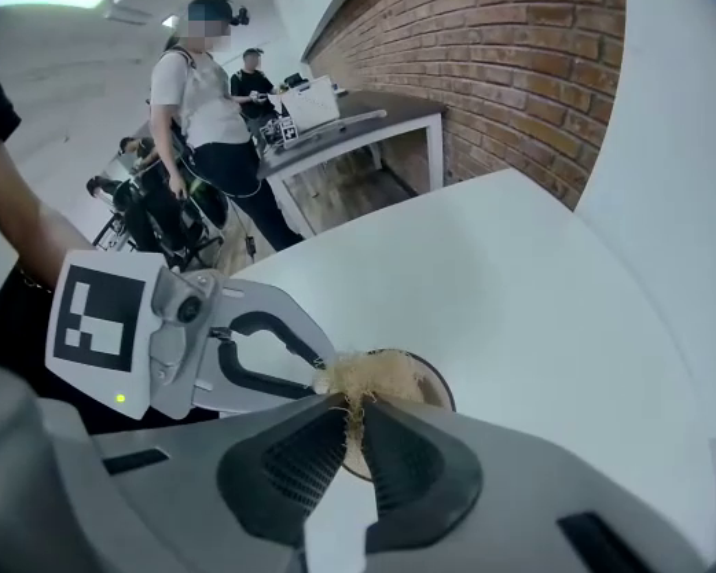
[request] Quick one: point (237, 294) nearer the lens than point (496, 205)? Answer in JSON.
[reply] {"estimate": true}
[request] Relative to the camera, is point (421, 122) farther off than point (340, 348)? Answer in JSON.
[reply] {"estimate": true}
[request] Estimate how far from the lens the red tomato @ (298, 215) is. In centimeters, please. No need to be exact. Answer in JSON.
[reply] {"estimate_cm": null}
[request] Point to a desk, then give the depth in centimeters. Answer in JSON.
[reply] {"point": [342, 129], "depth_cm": 69}
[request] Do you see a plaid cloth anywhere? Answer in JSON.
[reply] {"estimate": false}
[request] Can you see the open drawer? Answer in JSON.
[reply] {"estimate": false}
